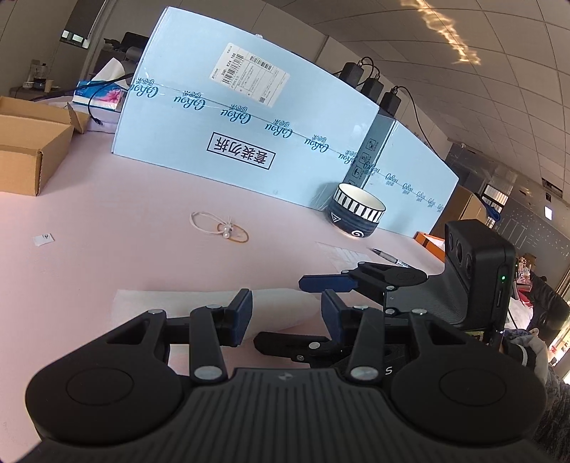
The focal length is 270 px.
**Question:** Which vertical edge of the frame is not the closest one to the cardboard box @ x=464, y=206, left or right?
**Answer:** left

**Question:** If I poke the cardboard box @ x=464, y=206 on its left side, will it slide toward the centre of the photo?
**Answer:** no

